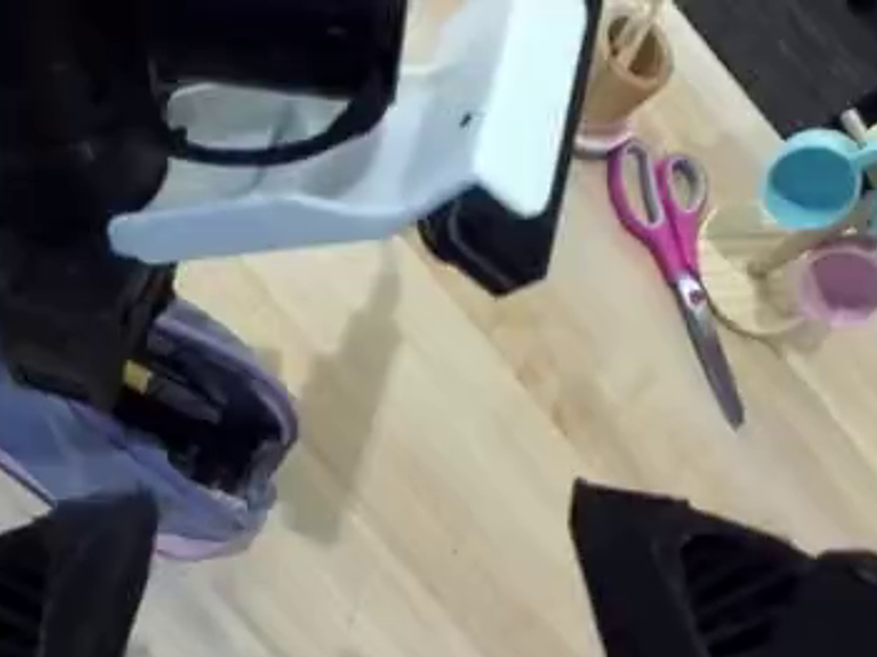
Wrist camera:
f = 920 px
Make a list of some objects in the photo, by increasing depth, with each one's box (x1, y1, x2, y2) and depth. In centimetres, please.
wooden cup: [575, 10, 675, 157]; 57.5 cm
pink scissors: [610, 140, 745, 427]; 62.9 cm

